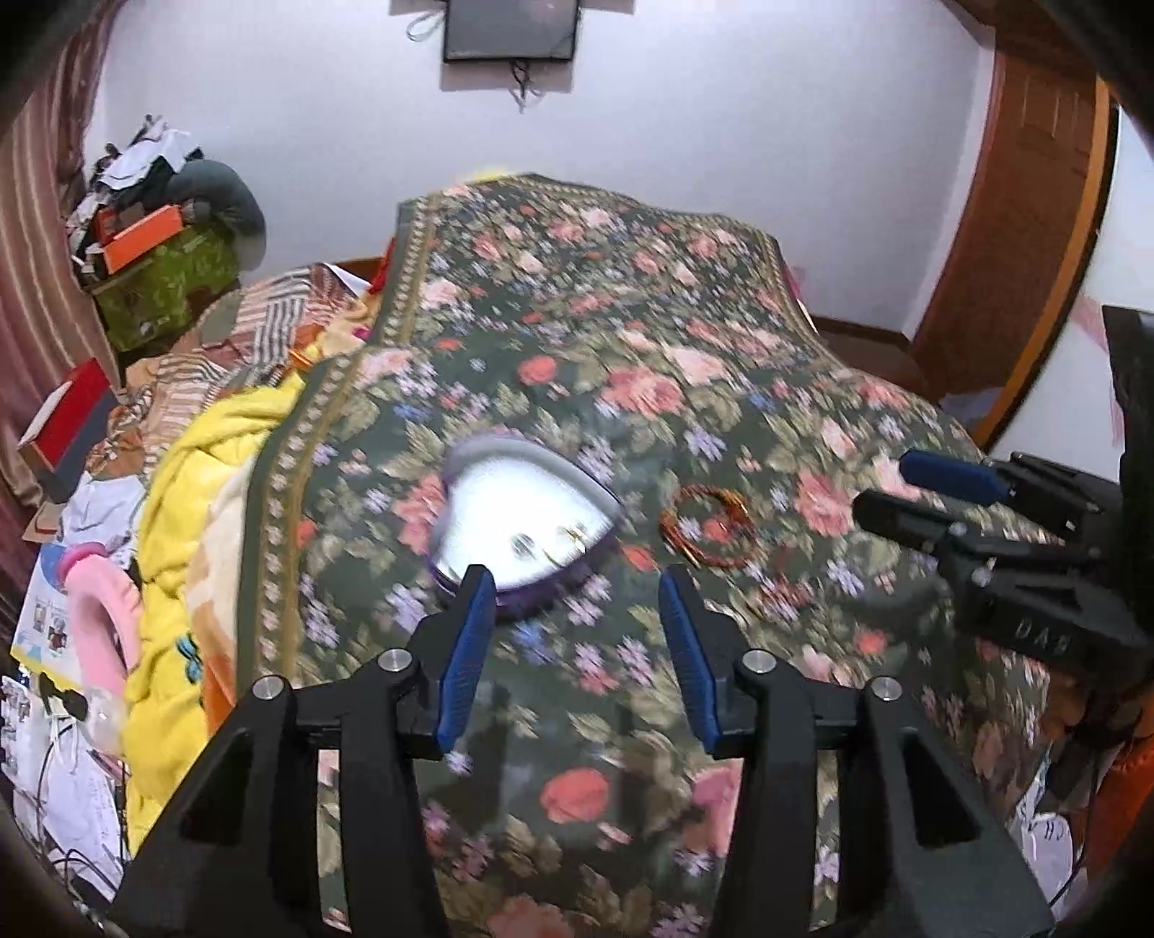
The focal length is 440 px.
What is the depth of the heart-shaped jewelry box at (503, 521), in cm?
23.2
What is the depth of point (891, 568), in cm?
23.3
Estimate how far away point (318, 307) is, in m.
0.782
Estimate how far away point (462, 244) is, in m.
0.566
